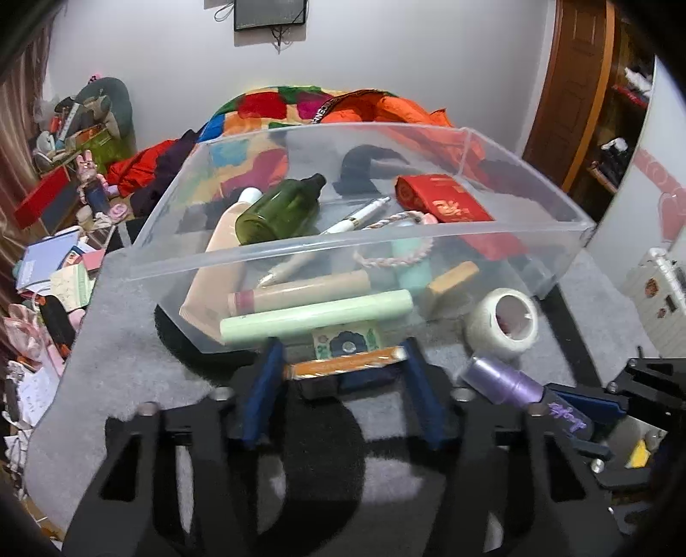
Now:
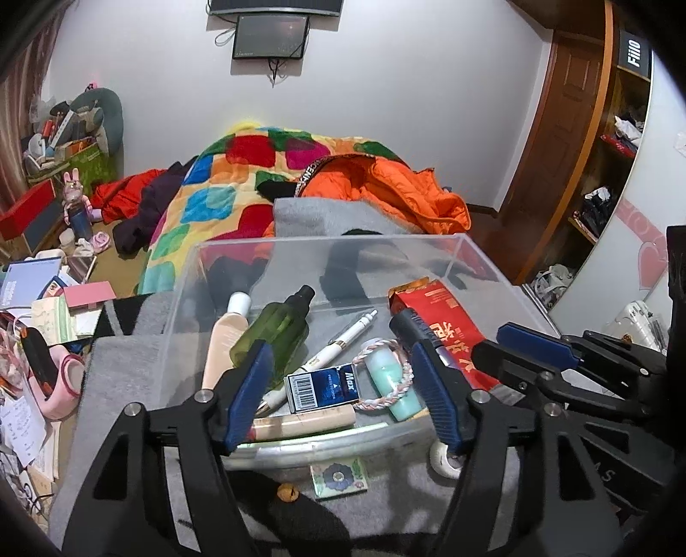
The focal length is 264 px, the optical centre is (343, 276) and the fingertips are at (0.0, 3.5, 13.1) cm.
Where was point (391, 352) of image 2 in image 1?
[407, 227]
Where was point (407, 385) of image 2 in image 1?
[425, 251]
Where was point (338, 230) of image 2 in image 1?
[349, 146]
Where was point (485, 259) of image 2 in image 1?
[497, 145]
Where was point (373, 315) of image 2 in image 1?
[386, 200]
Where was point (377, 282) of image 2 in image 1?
[389, 182]
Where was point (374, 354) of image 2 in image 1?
[388, 226]
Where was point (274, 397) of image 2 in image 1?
[280, 272]
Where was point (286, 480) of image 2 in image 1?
[288, 361]
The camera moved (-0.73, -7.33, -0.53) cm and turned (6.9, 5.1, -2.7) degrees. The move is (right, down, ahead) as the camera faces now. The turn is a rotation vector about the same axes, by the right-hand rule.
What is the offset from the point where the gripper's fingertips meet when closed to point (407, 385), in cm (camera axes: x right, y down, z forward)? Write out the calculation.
Match in image 1: (425, 251)
Lens distortion: too large to triangulate
Estimated depth ≈ 17.8 cm
Right of the camera ≈ 4.7 cm
Down from the camera ≈ 8.0 cm
From the fingertips = (right, down, depth) - fingertips = (4.7, 8.0, 17.8) - (0.0, 3.5, 13.1) = (4.7, 4.5, 4.7) cm
Is that point where the fingertips would close? no
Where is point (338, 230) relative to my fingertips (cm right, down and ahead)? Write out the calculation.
Match in image 1: (349, 146)
Lens distortion: too large to triangulate
Estimated depth ≈ 34.9 cm
Right of the camera = (x - centre x) · depth / focal length = (338 - 343) · 34.9 / 264 = -0.7 cm
Down from the camera = (y - centre y) · depth / focal length = (230 - 276) · 34.9 / 264 = -6.1 cm
From the fingertips = (right, down, depth) - fingertips = (-0.7, -6.1, 34.9) - (0.0, 3.5, 13.1) = (-0.7, -9.6, 21.8) cm
Is that point where the fingertips would close? no
